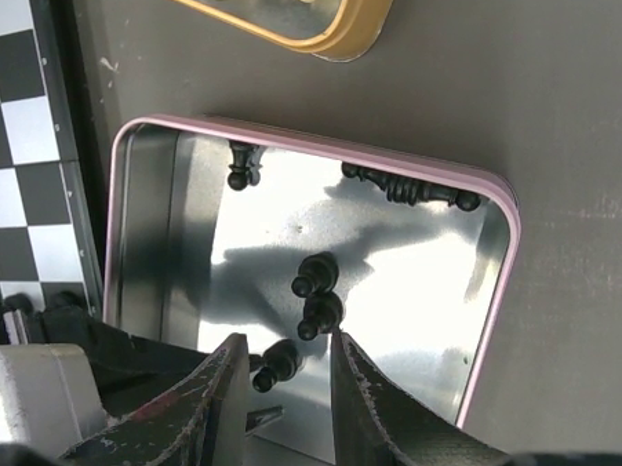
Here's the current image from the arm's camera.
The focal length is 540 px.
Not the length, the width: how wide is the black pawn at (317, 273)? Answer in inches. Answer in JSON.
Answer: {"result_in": 1.0}
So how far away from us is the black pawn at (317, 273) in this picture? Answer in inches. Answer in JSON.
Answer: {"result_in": 10.8}
